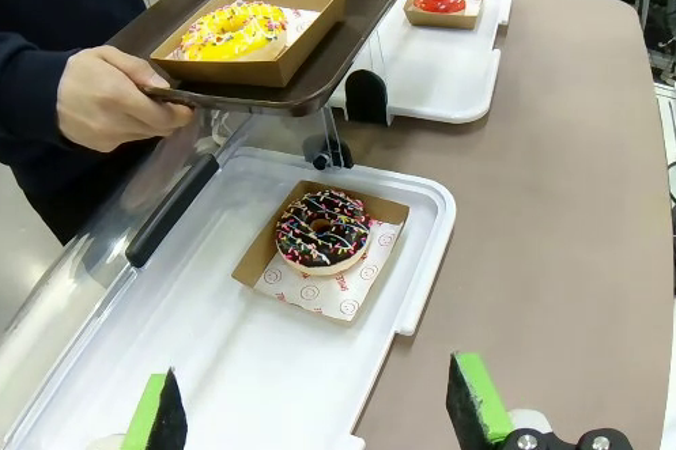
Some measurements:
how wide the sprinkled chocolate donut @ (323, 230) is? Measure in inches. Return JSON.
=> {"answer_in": 4}
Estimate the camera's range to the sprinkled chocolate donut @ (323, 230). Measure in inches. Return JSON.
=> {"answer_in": 19}
